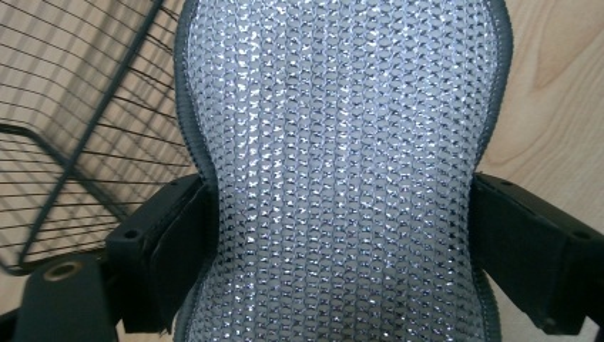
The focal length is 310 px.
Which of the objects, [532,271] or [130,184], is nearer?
[532,271]

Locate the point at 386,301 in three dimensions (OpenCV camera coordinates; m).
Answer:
(0.023, 0.035, 0.083)

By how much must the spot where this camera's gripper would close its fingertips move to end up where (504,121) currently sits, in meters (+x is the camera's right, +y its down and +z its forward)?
(0.093, -0.032, 0.042)

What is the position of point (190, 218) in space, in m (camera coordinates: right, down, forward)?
(-0.027, 0.012, 0.075)

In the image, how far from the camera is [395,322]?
83 millimetres

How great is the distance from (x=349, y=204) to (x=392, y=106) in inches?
1.07

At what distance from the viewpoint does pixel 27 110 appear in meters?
0.248

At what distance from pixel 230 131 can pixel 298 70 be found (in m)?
0.023

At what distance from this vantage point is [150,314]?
0.062m

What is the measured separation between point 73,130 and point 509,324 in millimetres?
308

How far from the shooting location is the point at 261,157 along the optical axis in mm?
79

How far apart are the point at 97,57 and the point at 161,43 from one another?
0.073m

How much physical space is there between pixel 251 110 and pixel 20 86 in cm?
28.3

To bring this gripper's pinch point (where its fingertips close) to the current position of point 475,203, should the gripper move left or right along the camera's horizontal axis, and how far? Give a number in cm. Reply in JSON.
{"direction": "right", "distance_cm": 3.7}

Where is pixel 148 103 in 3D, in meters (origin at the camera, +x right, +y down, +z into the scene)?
(-0.105, -0.046, 0.210)

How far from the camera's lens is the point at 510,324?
149 millimetres

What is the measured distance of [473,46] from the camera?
77 mm

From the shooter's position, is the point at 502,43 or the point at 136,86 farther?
the point at 136,86

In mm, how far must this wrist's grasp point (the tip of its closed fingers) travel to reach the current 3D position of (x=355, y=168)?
36

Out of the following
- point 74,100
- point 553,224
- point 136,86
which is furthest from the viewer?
point 74,100

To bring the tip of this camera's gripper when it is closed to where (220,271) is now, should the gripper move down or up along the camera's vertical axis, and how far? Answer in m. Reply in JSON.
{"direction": "down", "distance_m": 0.020}

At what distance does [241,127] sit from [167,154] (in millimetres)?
150

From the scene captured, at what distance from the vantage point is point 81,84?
0.769 feet

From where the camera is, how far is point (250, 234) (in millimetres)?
82

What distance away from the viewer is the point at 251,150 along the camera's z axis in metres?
0.079

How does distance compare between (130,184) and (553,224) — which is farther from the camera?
(130,184)

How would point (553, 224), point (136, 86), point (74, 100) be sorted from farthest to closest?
1. point (74, 100)
2. point (136, 86)
3. point (553, 224)
